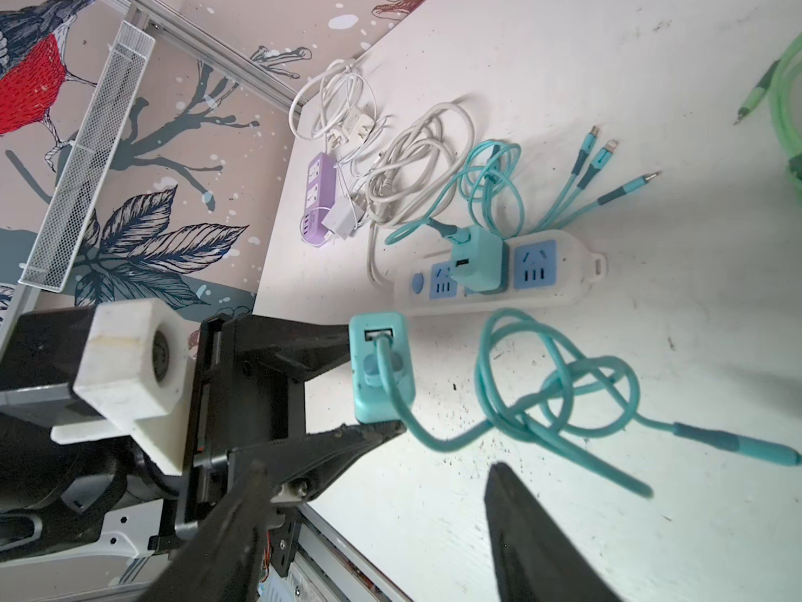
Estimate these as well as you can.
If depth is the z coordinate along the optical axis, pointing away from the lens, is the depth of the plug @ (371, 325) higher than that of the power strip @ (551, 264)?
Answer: no
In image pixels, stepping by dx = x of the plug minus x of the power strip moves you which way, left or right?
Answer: left
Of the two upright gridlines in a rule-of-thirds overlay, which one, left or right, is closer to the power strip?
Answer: right
